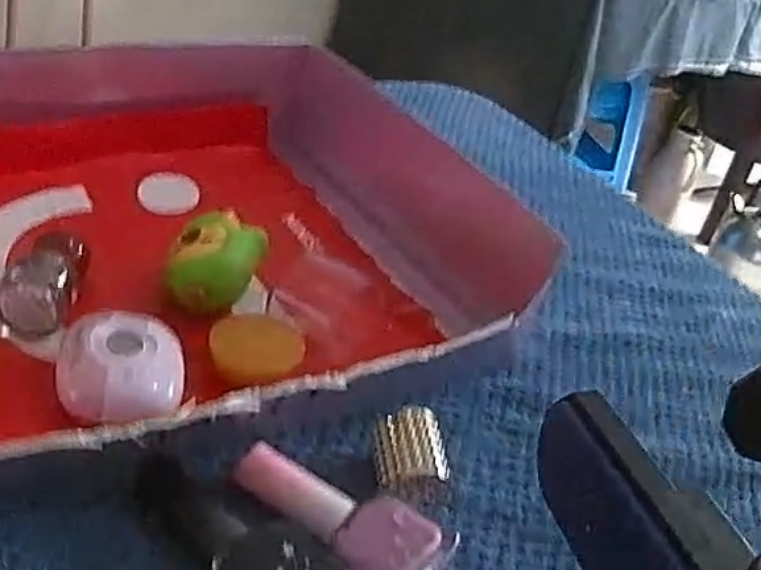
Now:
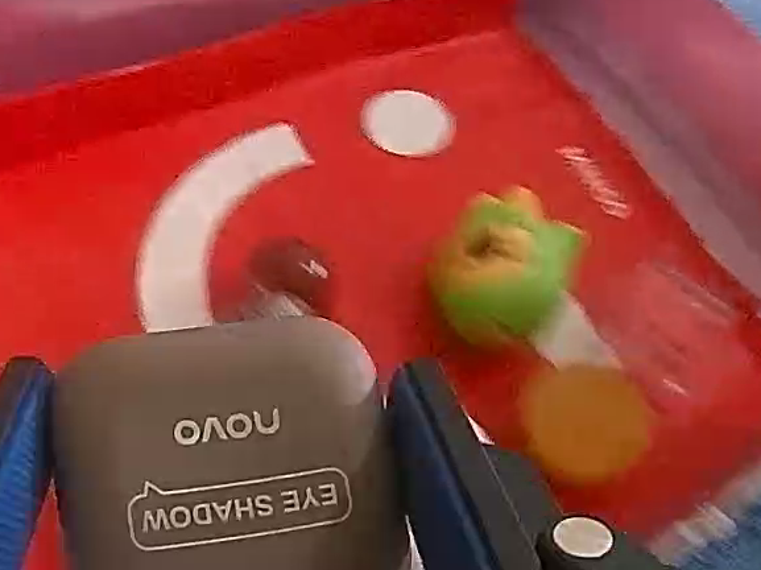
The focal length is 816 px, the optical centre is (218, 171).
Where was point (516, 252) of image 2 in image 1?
[213, 239]
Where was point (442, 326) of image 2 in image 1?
[169, 300]
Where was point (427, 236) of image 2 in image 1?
[168, 257]
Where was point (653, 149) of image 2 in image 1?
[359, 223]
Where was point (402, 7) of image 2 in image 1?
[175, 120]
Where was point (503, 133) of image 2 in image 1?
[239, 206]
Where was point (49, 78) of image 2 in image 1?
out of view
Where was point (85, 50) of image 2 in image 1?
out of view
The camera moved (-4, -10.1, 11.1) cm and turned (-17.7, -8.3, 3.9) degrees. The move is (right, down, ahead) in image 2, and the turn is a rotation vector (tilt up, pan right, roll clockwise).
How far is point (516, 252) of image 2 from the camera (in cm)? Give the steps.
Match in image 1: (213, 239)
Lens distortion: too large to triangulate
Estimated depth: about 22.0 cm
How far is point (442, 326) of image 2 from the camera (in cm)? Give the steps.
Match in image 1: (169, 300)
Lens distortion: too large to triangulate
Estimated depth: about 24.3 cm
